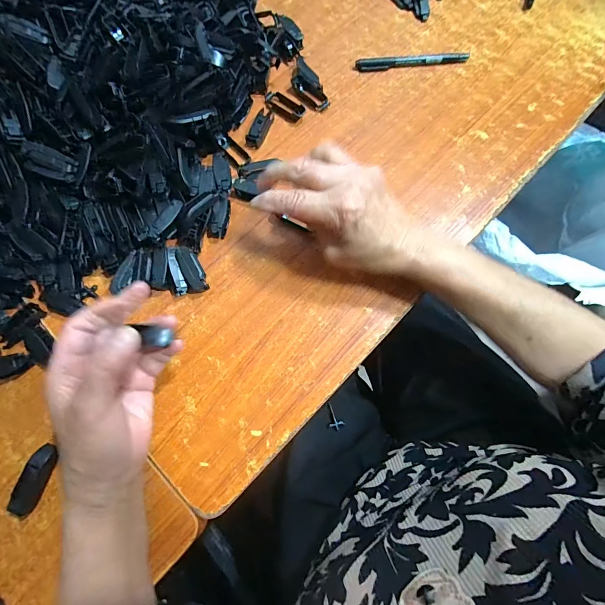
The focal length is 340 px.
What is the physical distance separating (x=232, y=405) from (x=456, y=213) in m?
0.306

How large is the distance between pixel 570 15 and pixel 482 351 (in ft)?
1.485

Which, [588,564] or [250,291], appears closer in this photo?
[588,564]

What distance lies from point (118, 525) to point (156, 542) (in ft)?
0.196

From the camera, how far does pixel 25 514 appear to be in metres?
0.296

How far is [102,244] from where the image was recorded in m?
0.343

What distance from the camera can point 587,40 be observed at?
0.430 m

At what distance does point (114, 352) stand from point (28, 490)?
17.5 centimetres

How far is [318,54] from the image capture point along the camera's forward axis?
441mm

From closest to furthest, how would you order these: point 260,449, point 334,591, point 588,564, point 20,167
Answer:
point 588,564
point 334,591
point 260,449
point 20,167

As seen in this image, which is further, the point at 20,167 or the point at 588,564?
the point at 20,167

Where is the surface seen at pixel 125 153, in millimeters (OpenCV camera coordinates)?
(-184, -155, 355)

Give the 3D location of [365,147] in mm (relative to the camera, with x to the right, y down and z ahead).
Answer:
(73, -180, 396)

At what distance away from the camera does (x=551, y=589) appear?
0.560 feet

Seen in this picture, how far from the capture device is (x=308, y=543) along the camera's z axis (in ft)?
1.103

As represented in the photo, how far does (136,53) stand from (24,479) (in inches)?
16.16

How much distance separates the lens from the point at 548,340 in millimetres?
289

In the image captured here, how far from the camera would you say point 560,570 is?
176 millimetres

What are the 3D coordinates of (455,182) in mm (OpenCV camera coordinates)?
(171, -134, 382)

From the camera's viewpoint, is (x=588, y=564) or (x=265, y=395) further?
(x=265, y=395)

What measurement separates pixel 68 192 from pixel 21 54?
0.490ft

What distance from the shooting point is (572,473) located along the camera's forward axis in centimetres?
23.3

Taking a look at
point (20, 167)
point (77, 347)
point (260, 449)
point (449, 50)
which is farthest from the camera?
point (449, 50)
